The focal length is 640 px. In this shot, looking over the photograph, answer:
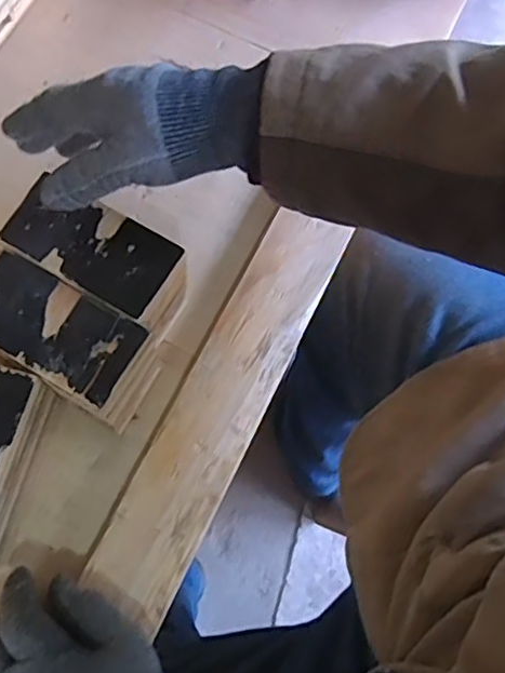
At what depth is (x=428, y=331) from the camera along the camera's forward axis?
59.9cm

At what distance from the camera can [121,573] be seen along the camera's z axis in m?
0.43

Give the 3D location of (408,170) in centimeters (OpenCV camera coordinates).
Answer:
(8.0, -8.8, 34.5)

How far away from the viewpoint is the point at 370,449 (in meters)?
0.55

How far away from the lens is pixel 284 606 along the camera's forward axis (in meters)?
0.99

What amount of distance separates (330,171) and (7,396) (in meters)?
0.24

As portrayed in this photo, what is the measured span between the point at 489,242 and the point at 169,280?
0.657 feet

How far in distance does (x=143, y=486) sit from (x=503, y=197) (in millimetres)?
290

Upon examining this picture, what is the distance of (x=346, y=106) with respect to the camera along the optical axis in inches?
13.36

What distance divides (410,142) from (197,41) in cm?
31.9

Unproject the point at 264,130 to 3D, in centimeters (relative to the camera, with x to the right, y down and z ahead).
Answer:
(0.6, -11.5, 35.4)

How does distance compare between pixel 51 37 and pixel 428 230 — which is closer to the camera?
pixel 428 230

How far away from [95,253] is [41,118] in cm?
9.3

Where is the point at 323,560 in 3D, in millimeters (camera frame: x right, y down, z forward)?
(106, 347, 1030)

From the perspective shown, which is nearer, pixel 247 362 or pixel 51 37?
pixel 247 362

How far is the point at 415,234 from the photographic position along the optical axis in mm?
380

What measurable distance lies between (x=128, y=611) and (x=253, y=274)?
10.11 inches

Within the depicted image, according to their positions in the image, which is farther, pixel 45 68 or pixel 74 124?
pixel 45 68

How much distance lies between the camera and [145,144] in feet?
1.17

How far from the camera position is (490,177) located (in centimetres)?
33.4

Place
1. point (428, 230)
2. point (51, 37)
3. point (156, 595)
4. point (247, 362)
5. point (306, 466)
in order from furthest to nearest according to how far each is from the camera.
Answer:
point (306, 466) > point (51, 37) > point (247, 362) > point (156, 595) > point (428, 230)

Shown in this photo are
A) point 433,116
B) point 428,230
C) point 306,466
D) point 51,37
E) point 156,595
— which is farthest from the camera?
point 306,466

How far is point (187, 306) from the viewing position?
51.0 centimetres
